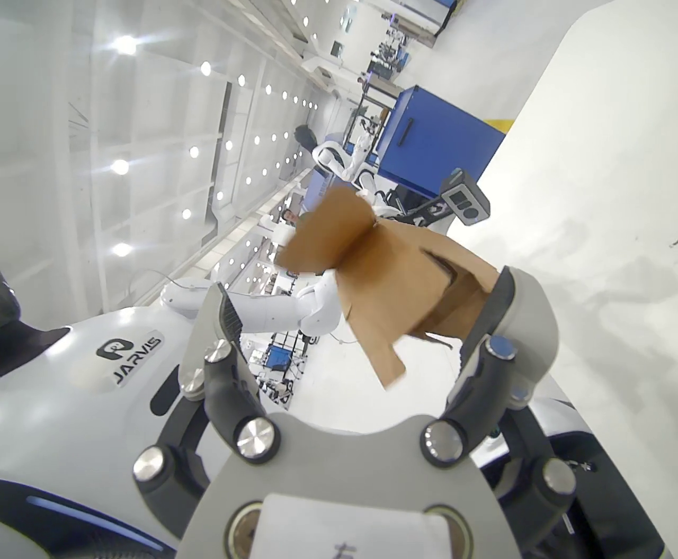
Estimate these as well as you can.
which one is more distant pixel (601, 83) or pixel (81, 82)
Pixel (81, 82).
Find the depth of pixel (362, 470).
About 0.05 meters.
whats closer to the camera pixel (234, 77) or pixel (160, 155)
Pixel (160, 155).
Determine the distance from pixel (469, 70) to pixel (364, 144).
About 2.03 meters.
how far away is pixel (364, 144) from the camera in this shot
About 2.12 meters.
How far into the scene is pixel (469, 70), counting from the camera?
About 2.94 meters.
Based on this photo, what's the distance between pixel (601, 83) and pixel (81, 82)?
About 4.61 meters.
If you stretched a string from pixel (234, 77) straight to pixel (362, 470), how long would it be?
About 6.37 meters.
